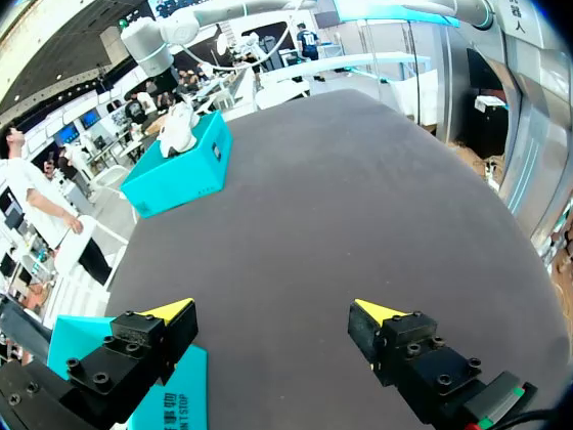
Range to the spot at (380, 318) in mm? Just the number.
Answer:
78
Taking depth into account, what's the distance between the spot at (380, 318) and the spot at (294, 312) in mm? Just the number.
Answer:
237
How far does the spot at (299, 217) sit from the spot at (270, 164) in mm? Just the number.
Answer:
235
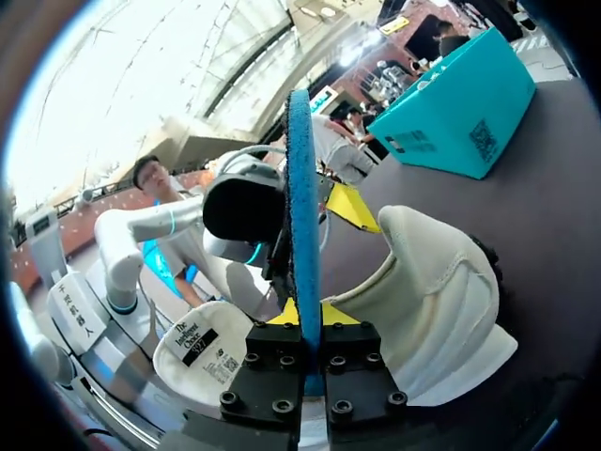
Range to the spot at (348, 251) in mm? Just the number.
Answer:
415
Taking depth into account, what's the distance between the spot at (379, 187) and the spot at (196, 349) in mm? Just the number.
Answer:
545
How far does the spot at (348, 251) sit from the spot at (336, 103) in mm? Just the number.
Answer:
7213
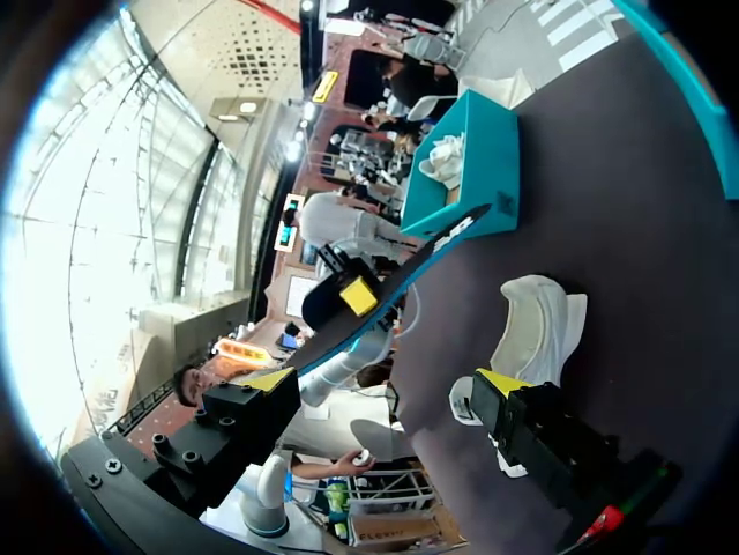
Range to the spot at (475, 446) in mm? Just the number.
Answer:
390
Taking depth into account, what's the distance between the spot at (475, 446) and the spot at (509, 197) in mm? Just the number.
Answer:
501
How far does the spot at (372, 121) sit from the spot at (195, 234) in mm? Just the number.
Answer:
4927
